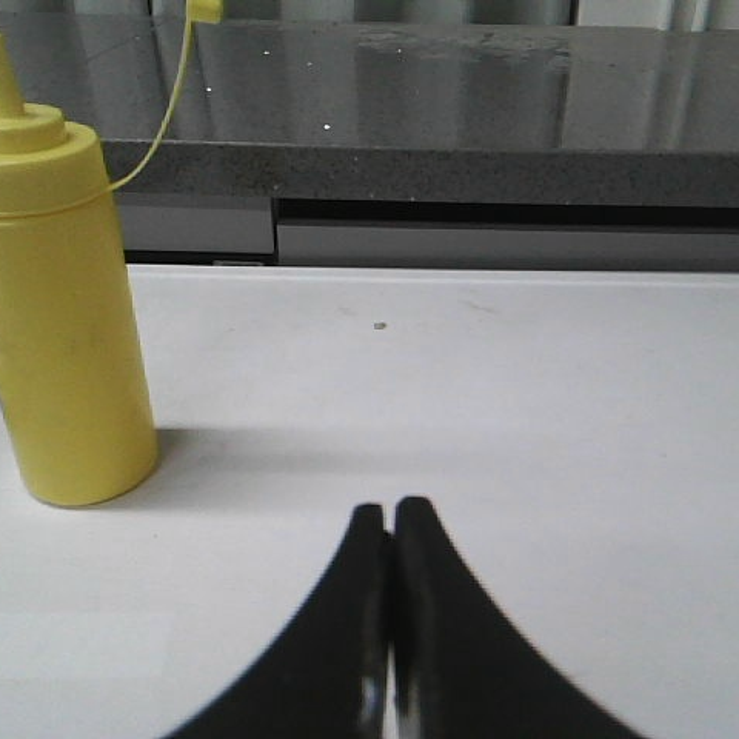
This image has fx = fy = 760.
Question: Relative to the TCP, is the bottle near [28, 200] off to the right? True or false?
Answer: false

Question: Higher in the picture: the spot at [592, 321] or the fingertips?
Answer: The spot at [592, 321] is higher in the picture.

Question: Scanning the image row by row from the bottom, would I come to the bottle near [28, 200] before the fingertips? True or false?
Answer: False.

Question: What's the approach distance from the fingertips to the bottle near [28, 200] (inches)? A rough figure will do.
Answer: 7 inches ahead.

